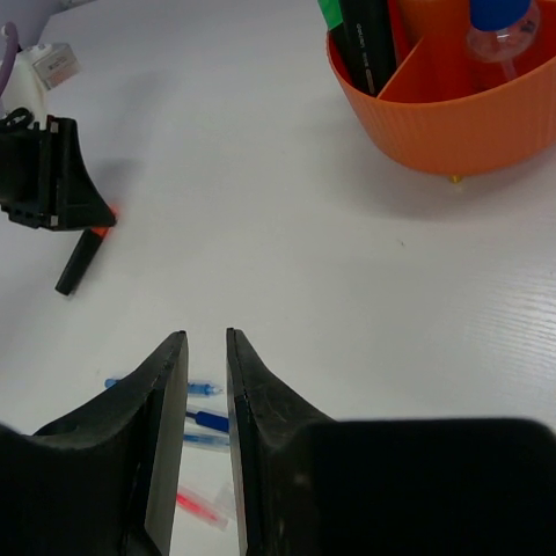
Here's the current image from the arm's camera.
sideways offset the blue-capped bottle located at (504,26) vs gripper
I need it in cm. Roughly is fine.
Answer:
right: 13 cm
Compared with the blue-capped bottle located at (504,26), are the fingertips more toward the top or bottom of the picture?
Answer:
bottom
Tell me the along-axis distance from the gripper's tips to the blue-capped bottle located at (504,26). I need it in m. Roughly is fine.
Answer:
0.14 m
